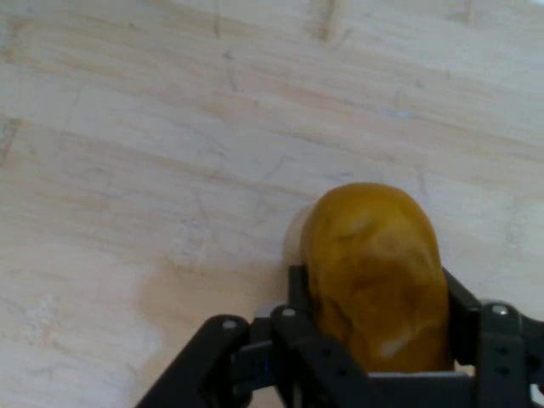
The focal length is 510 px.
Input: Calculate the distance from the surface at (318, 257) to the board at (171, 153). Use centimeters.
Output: approximately 10.1cm
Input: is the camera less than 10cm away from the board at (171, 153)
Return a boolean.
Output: false
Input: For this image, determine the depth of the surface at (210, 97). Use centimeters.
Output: approximately 23.6cm
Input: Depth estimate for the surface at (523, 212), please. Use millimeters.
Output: approximately 229mm
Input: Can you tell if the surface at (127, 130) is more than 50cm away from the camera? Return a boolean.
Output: false
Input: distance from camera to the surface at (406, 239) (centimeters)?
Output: approximately 15.5cm
